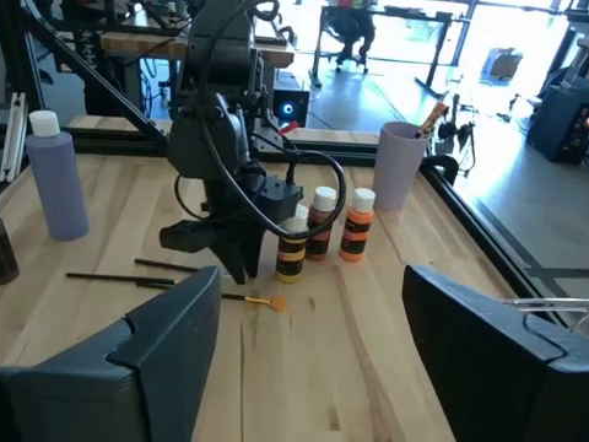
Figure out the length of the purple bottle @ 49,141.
16.6 centimeters.
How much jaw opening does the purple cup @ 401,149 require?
6.5 centimeters.
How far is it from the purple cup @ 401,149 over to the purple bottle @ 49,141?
47.4 centimeters.
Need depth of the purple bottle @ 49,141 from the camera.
45.6 centimeters.
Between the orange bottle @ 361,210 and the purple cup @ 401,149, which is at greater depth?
The purple cup.
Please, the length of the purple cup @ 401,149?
14.3 centimeters.
